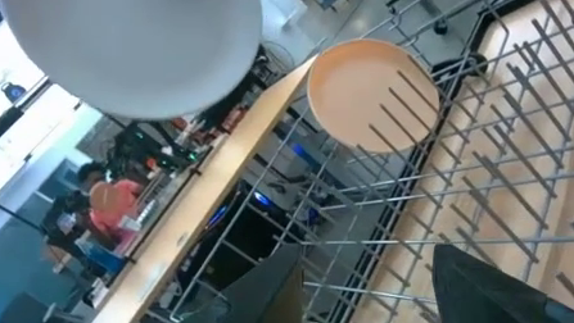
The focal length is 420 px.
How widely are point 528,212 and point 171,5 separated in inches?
14.78

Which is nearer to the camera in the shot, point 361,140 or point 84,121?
point 361,140

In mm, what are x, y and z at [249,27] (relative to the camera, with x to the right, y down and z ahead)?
(-32, -120, 389)

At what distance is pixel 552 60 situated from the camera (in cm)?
50.7

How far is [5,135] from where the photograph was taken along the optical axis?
306.9 cm

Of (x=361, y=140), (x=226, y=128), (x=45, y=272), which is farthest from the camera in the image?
(x=45, y=272)

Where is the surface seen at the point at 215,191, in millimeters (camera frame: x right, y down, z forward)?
(-325, 141, 1956)

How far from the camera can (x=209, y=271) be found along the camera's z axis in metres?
2.281

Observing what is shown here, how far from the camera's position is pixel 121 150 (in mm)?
3177

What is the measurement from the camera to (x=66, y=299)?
13.093ft

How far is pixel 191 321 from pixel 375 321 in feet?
1.451

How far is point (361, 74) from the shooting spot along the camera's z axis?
0.579 m

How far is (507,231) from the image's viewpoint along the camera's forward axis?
0.361 m

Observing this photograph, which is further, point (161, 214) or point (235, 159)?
point (161, 214)

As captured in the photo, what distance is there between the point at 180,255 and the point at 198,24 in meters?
1.479

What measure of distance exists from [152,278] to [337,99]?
59.48 inches

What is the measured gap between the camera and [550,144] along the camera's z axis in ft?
1.389

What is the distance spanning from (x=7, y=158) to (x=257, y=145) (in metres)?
2.162

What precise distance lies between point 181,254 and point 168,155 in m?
1.488

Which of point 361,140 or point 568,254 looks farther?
point 361,140

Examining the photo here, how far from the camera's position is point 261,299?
0.072 meters

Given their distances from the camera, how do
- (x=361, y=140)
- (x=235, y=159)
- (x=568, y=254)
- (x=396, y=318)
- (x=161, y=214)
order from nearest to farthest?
1. (x=568, y=254)
2. (x=396, y=318)
3. (x=361, y=140)
4. (x=235, y=159)
5. (x=161, y=214)

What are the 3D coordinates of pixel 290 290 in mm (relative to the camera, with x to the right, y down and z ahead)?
(1, 26, 83)
